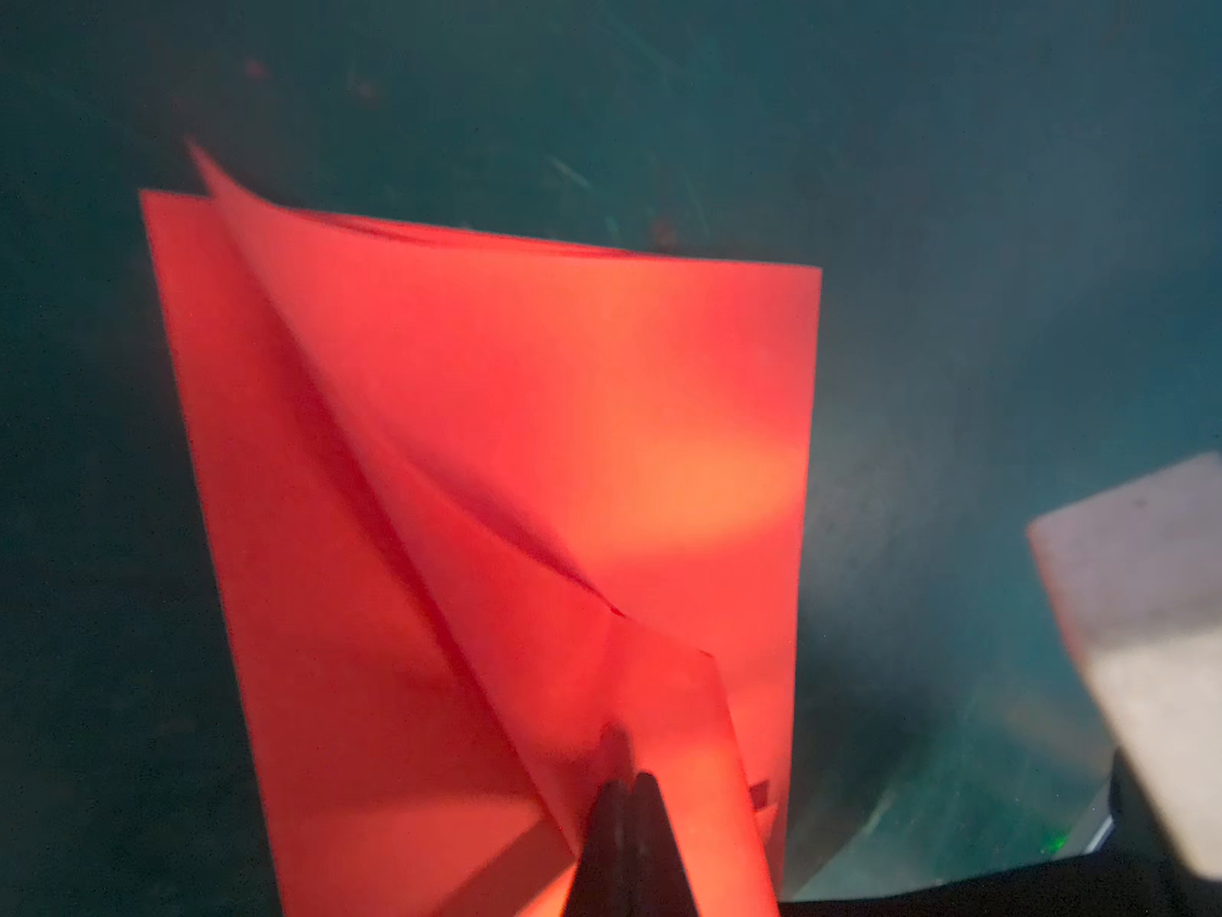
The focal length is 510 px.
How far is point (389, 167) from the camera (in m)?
0.063
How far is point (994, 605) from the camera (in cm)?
16.2
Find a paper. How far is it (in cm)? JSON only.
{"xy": [501, 431], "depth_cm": 7.5}
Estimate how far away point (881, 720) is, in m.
0.139
